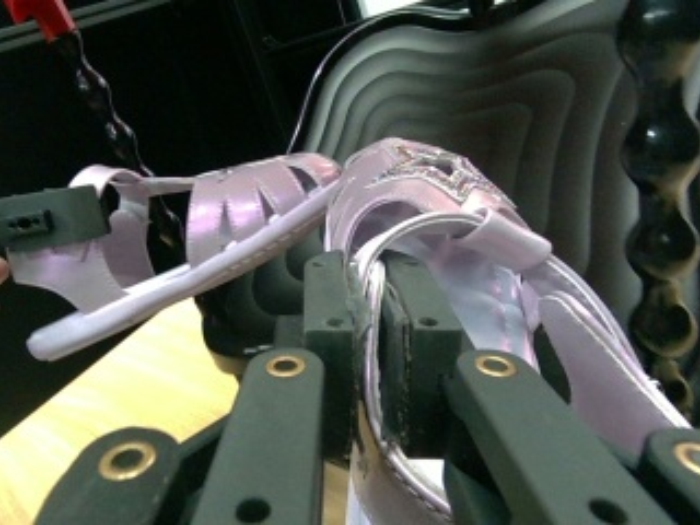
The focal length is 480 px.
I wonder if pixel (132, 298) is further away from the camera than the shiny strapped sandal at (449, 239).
Yes
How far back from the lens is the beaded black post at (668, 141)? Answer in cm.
11.2 cm
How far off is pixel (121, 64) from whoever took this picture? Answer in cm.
111.1 cm
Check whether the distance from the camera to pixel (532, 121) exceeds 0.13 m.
Yes
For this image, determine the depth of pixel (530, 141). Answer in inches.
10.2 in
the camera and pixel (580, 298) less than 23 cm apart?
Yes
